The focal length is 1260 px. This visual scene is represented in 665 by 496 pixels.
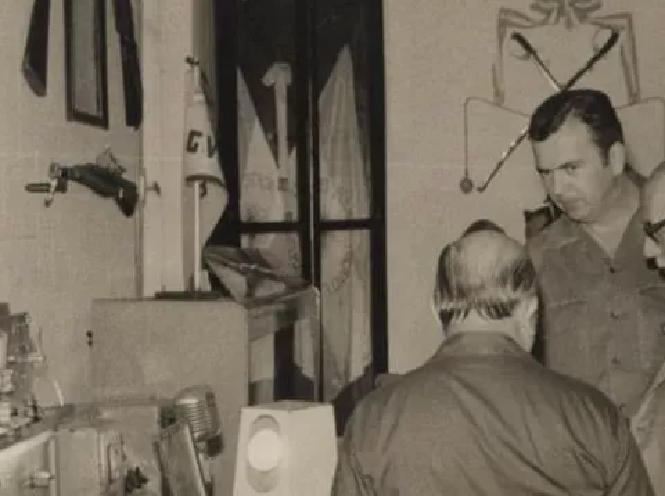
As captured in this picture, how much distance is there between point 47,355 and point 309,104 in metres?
1.83

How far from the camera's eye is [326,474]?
298cm

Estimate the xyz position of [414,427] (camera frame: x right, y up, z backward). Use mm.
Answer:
(127, -278, -1937)

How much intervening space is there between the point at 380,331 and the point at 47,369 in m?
2.08

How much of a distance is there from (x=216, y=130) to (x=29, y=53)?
1527 mm

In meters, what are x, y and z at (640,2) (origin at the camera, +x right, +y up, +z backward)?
(1.22, 0.97, -5.04)

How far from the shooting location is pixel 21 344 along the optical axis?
7.53 ft

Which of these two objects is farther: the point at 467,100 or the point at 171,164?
the point at 467,100

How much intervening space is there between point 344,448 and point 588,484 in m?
0.38

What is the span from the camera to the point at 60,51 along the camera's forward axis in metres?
3.07

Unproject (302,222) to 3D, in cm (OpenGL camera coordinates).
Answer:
(-11, 9, -446)

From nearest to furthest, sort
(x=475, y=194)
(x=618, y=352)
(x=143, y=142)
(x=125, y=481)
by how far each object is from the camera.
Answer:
(x=125, y=481), (x=618, y=352), (x=143, y=142), (x=475, y=194)

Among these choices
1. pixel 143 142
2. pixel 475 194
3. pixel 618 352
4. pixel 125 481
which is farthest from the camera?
pixel 475 194

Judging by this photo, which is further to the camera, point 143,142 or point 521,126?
point 521,126

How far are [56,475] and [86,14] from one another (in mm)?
1412

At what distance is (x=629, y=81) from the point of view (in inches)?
198

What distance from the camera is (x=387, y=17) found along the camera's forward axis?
4.99 meters

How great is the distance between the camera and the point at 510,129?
502 cm

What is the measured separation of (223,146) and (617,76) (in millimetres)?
1708

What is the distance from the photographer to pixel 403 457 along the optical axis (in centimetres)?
193

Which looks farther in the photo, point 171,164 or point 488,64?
point 488,64

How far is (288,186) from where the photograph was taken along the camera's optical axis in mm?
4438

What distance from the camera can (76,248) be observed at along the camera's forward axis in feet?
10.6
